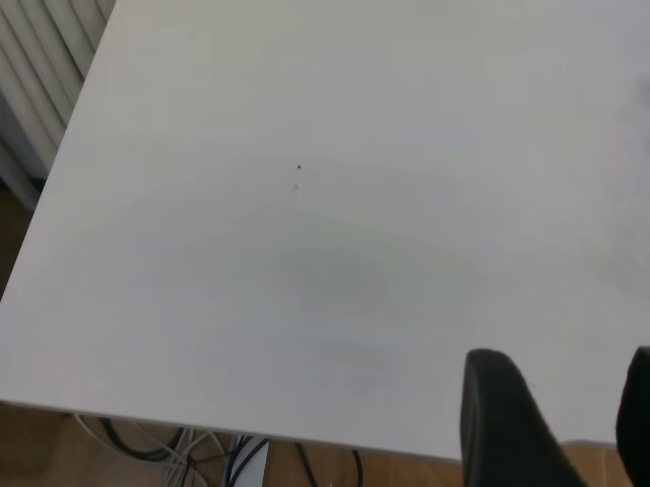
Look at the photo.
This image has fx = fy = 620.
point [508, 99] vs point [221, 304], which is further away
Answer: Point [508, 99]
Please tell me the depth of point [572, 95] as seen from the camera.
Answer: 59 centimeters
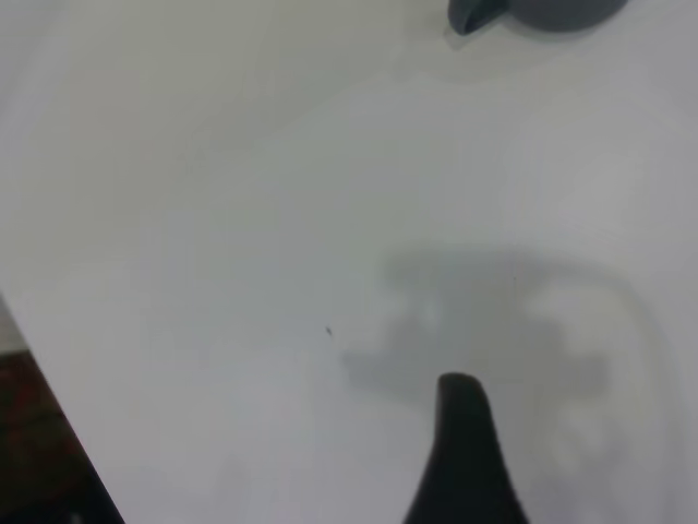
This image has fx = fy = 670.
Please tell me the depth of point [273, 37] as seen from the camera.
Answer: 48 centimeters
